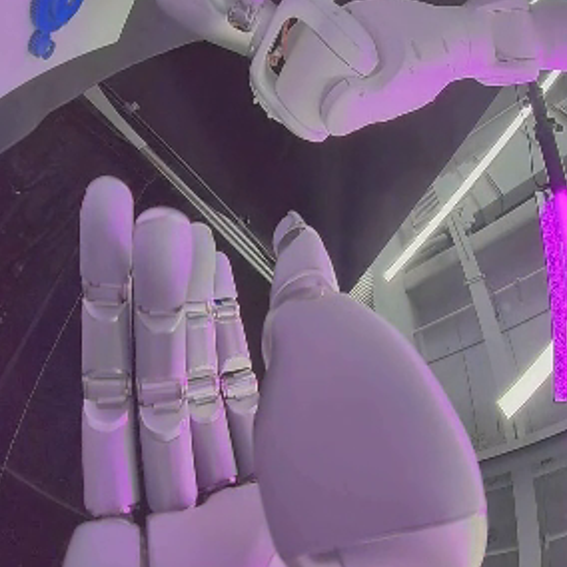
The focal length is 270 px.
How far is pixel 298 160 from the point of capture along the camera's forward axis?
117.5 centimetres

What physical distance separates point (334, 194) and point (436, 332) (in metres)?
2.053

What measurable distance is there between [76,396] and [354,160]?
128.4 cm

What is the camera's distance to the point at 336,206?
1.314 m

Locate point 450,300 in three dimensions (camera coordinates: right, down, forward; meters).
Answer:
(1.794, 0.111, 2.579)

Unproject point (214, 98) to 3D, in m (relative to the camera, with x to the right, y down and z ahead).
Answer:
(-0.273, -0.596, 0.980)

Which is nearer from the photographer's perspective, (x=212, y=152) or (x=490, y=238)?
(x=212, y=152)

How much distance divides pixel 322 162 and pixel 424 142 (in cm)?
54.5

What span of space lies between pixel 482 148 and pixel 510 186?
98.1 cm

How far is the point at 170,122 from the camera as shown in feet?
3.221

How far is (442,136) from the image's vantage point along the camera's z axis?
119.5cm

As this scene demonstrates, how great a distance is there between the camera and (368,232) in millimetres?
1419

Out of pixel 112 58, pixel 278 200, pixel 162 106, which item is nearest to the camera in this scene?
pixel 112 58

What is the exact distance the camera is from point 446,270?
268.3cm

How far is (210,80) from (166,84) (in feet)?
0.565

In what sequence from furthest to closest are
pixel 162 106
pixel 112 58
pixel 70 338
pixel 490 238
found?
pixel 490 238, pixel 162 106, pixel 70 338, pixel 112 58

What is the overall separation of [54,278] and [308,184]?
104.1 cm

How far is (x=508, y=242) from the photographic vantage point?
7.760 ft

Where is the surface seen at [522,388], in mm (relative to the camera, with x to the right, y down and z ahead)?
(1214, 390, 1001)

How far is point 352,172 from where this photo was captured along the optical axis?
1.239 m

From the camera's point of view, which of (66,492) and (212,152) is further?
(212,152)

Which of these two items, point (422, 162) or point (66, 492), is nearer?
point (66, 492)

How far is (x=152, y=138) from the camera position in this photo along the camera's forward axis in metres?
0.971
